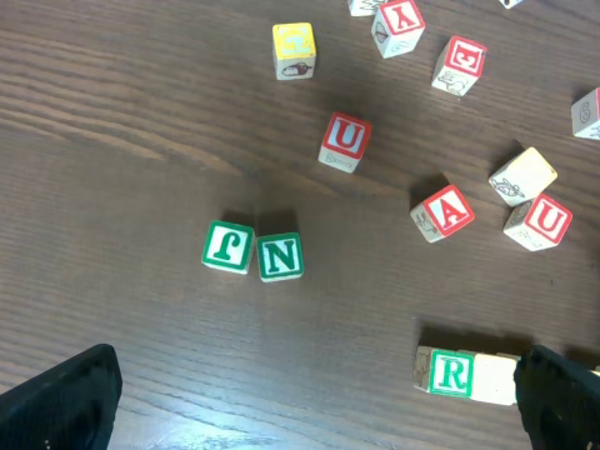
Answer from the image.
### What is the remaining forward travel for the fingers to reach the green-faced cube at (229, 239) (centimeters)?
17.0

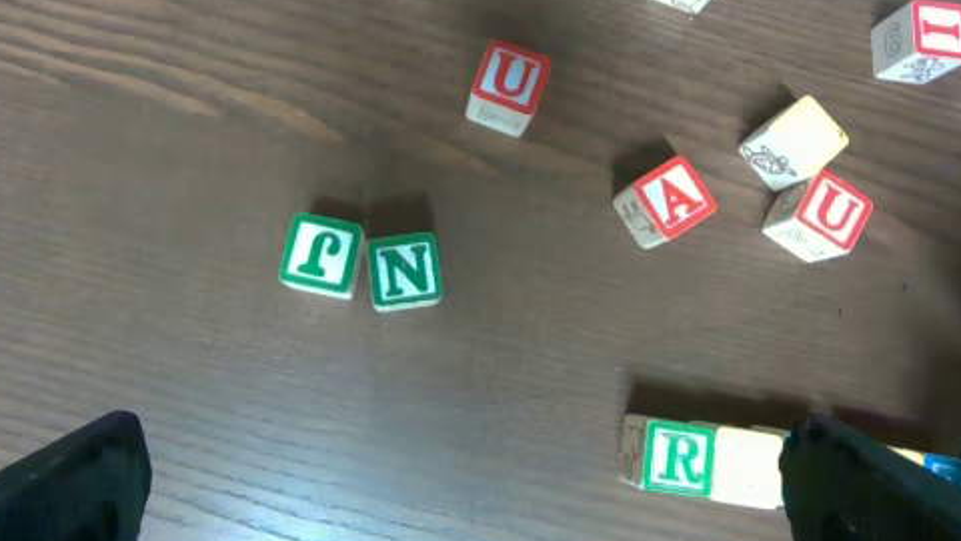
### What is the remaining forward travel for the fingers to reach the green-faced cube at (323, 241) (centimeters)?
17.1

